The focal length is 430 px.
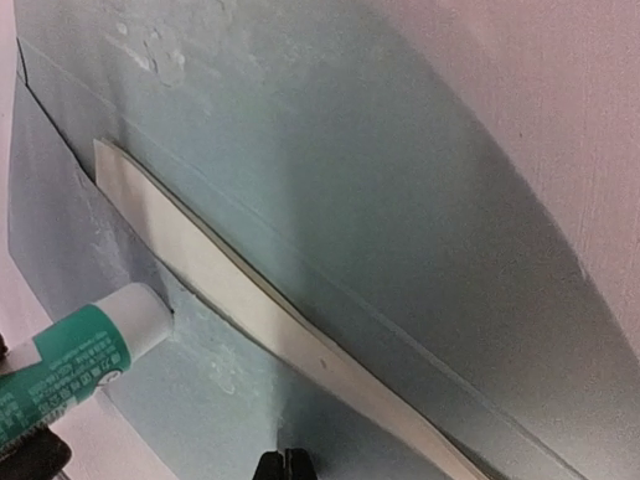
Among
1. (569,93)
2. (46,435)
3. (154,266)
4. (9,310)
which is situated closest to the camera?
(569,93)

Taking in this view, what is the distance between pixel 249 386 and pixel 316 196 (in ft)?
0.166

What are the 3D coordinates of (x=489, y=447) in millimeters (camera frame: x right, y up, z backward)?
(30, -36, -65)

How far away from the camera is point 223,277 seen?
89mm

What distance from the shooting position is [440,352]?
0.215ft

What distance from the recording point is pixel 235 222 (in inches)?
3.26

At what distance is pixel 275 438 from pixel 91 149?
9.4cm

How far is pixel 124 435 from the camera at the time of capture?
0.158 metres

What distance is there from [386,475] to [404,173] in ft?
0.201

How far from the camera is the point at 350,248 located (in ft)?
0.229

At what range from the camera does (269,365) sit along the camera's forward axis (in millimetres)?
89

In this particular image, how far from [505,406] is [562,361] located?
0.013 metres

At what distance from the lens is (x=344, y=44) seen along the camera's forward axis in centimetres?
6.2

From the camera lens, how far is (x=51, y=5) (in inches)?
4.32

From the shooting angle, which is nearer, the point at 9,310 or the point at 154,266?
the point at 154,266

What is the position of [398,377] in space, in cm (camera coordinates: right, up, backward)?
(1.4, -2.4, -7.1)

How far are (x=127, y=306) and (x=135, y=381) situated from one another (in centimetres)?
5.1

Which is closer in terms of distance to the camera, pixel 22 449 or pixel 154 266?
pixel 22 449

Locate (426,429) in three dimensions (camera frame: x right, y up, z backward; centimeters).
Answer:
(2.0, -3.4, -7.1)

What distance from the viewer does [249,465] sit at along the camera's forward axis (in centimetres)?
10.6

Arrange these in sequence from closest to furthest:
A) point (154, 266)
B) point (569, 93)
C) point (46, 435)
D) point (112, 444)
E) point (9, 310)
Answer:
point (569, 93)
point (46, 435)
point (154, 266)
point (112, 444)
point (9, 310)

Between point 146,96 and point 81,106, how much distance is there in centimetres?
3.6
